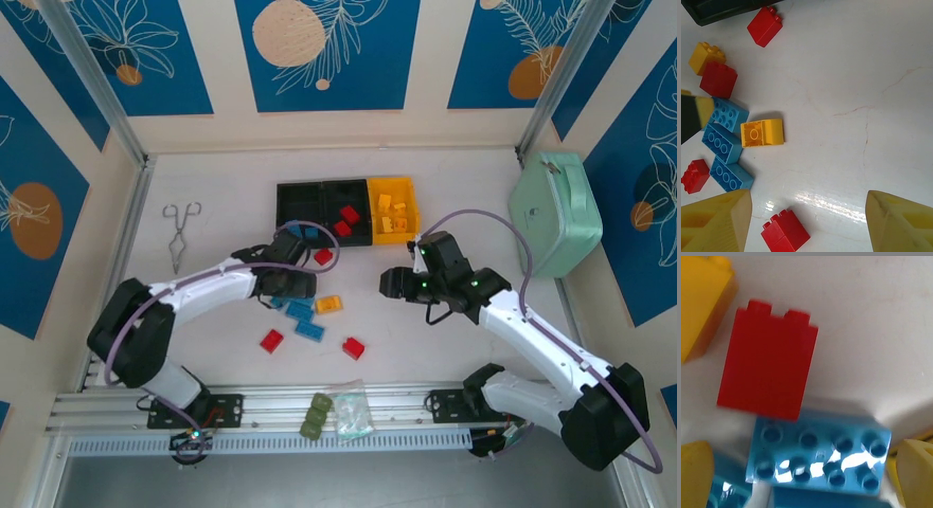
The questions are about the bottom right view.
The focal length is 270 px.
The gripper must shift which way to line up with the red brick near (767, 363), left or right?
Left.

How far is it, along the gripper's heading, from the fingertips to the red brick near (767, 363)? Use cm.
Approx. 2.1 centimeters.

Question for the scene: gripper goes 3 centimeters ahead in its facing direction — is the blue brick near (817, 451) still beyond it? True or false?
False.

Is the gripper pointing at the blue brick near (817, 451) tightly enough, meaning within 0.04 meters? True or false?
True.

